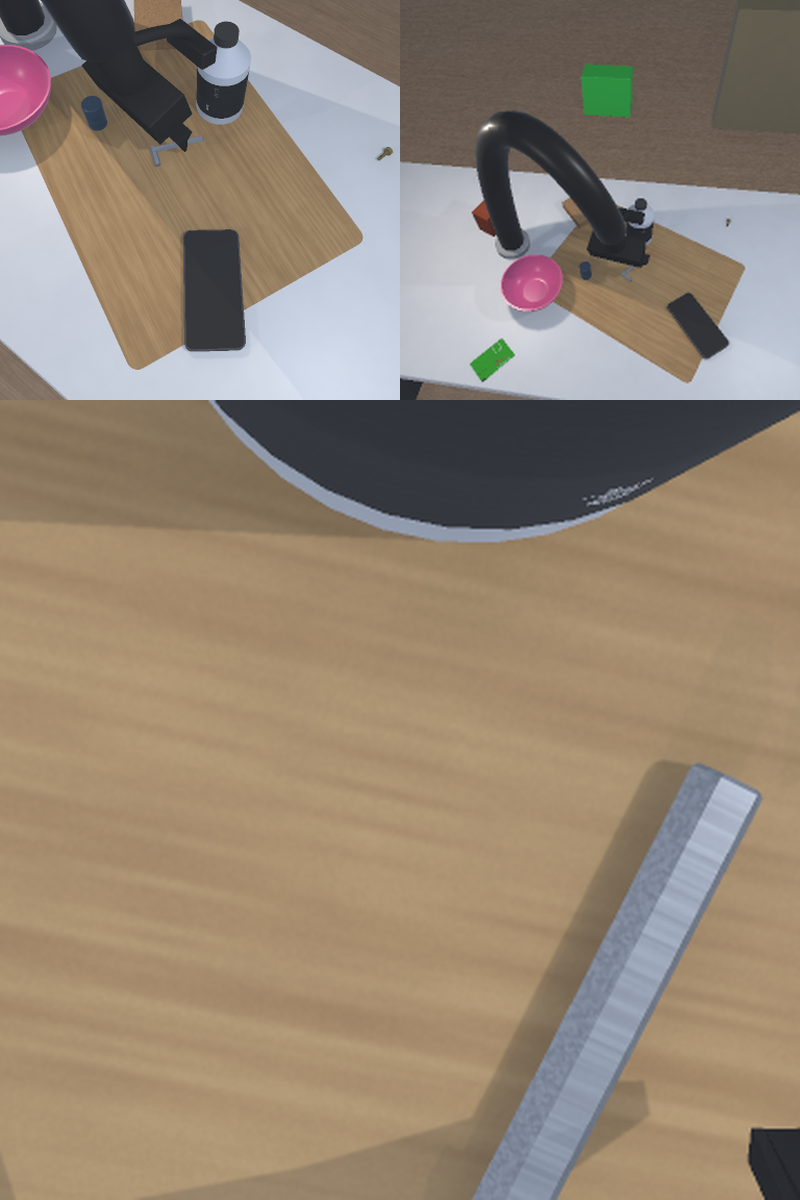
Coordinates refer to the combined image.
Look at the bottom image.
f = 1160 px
Point (542, 1163) appears at a camera distance of 12.7 centimetres.
The distance from the camera to the hex key at (623, 988) comes out to 12.5 centimetres.
Straight-line distance, point (542, 1163) to the hex key at (623, 988): 2.2 centimetres.
The 3D distance between point (449, 507) and point (554, 1125) comes to 6.8 centimetres.
The distance from the camera to point (608, 1165) is 13.6 centimetres.
